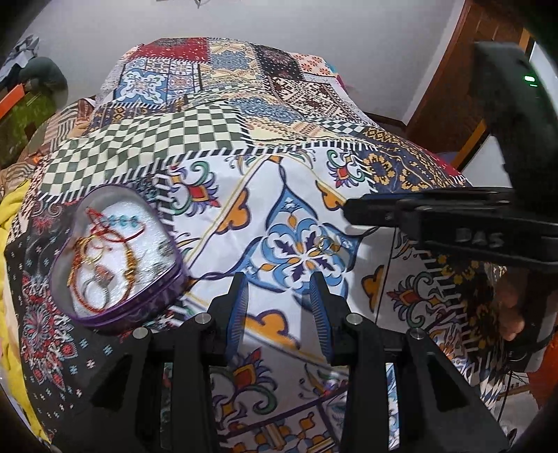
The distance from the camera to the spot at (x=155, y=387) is 0.05 m.
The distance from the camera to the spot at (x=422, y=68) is 1.25 m.
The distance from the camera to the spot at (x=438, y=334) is 0.12 m.
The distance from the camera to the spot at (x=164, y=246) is 0.11 m.
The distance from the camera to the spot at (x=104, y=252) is 0.10 m.
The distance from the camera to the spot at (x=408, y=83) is 1.42 m.
